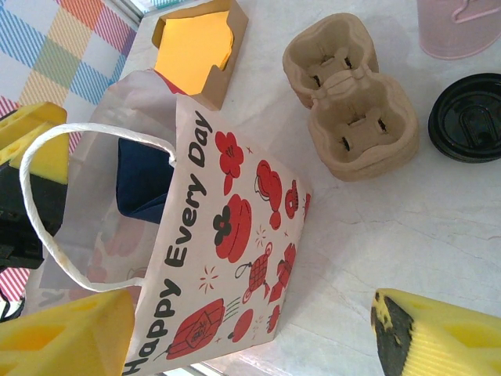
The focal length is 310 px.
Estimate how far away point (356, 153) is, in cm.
36.8
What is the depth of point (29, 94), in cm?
70.1
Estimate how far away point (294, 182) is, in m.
0.376
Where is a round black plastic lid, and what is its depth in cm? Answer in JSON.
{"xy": [470, 117], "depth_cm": 33.1}
